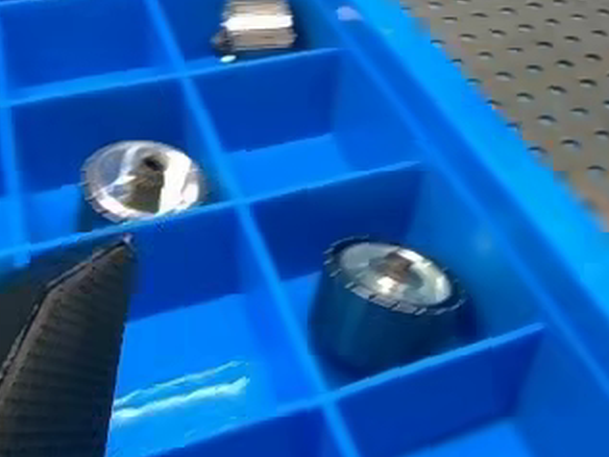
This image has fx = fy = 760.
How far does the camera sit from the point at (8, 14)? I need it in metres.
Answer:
0.238 metres
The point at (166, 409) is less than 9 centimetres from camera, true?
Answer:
no
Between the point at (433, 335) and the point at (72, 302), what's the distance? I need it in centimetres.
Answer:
11.5 centimetres
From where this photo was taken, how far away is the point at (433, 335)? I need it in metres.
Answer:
0.182 metres
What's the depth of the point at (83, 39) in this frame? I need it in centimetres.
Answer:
25.5 centimetres
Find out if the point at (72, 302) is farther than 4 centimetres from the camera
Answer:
yes
